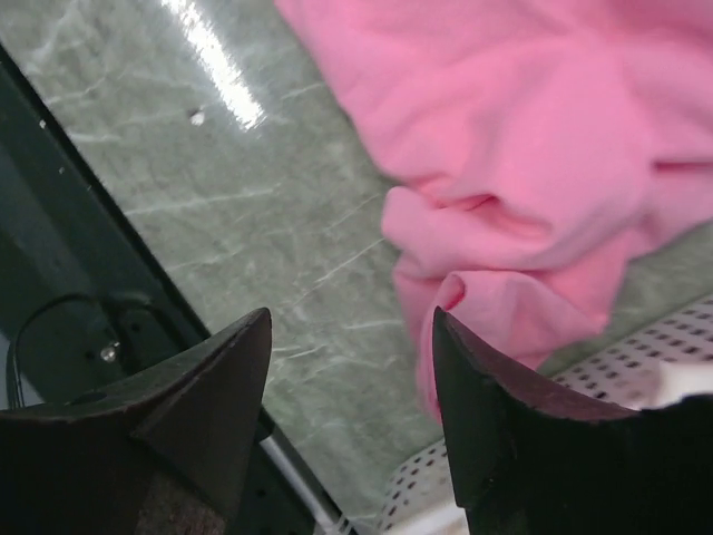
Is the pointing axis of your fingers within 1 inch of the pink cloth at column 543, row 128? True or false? false
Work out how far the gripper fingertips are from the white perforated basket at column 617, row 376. 16.0 centimeters
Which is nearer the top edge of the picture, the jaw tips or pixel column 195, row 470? the jaw tips
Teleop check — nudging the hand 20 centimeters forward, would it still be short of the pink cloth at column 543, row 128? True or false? false
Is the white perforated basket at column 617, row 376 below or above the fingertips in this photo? below
